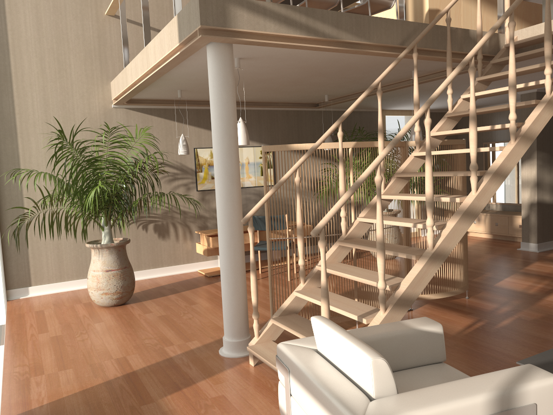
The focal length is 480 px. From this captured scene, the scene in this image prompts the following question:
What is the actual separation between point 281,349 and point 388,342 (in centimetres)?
55

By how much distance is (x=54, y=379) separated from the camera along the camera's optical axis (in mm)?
3492

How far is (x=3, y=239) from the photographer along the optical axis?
19.3 feet

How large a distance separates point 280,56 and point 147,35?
138 cm

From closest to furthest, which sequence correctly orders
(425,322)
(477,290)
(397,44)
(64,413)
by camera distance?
(425,322) < (64,413) < (397,44) < (477,290)

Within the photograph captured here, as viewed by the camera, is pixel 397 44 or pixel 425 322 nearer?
pixel 425 322

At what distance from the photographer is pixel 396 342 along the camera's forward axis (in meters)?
2.46

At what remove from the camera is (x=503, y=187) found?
8789mm

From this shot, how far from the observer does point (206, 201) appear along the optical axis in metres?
7.11

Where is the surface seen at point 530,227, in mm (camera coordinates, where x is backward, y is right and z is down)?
(-7272, 3850, 308)

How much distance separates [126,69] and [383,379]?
483 centimetres

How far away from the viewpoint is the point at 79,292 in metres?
6.14

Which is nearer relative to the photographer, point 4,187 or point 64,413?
point 64,413

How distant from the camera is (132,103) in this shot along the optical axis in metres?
6.47

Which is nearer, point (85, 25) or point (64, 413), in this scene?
point (64, 413)

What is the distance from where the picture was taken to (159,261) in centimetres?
682

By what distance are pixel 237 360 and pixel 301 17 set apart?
2707mm

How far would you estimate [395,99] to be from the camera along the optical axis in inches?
286

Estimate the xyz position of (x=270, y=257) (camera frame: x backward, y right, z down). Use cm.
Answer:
(-405, -5, 42)

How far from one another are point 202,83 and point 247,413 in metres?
3.87

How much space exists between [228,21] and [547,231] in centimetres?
614

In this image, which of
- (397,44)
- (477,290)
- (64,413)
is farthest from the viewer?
(477,290)

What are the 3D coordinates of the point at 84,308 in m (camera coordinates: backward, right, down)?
(-5.36, -2.15, 1.13)
